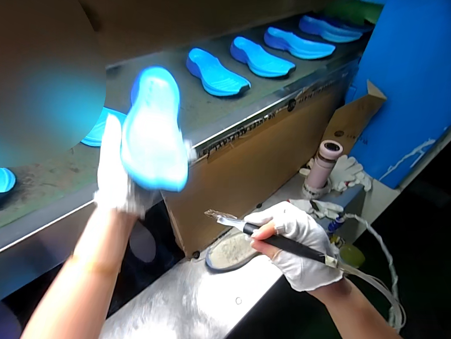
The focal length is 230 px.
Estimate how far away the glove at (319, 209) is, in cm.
81.3
